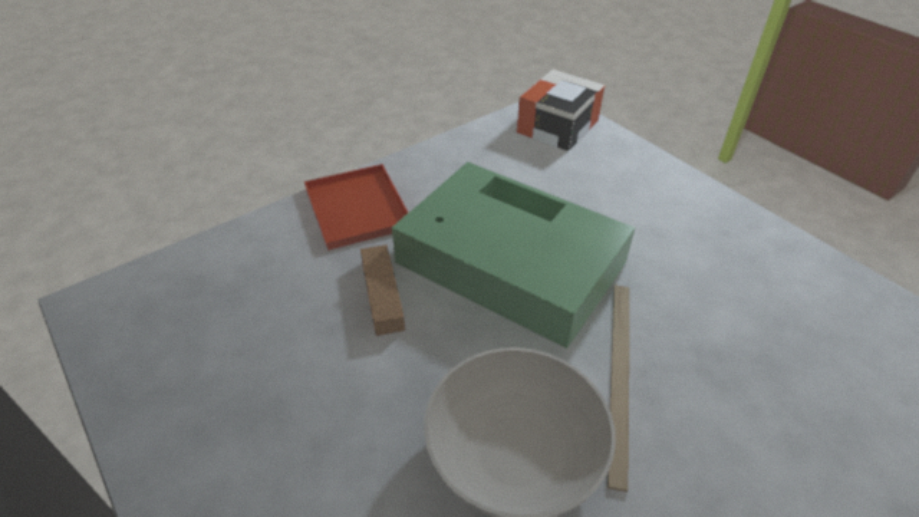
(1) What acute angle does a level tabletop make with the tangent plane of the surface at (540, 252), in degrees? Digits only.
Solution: 0
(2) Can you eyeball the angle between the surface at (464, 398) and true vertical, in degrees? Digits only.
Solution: 42
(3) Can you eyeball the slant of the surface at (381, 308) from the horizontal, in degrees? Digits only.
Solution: 0
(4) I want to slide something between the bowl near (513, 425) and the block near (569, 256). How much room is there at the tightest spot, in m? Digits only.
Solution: 0.049
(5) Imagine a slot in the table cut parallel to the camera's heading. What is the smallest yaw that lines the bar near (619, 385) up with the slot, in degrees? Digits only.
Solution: 11
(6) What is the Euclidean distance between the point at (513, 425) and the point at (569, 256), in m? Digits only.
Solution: 0.181
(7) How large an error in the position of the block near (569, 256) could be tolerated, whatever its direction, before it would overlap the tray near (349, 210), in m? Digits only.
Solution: 0.018
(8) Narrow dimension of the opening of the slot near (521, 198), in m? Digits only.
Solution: 0.036
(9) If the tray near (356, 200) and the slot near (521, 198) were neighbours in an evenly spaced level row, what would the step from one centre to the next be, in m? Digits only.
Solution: 0.199
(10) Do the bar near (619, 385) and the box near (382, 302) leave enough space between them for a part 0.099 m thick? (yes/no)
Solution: yes
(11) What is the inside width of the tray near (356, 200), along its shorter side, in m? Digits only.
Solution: 0.099
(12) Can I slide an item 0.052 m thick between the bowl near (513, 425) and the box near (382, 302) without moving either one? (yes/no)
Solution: yes
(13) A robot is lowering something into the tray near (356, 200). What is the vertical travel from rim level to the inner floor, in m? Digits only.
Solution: 0.010
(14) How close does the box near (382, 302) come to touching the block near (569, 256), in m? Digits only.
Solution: 0.006
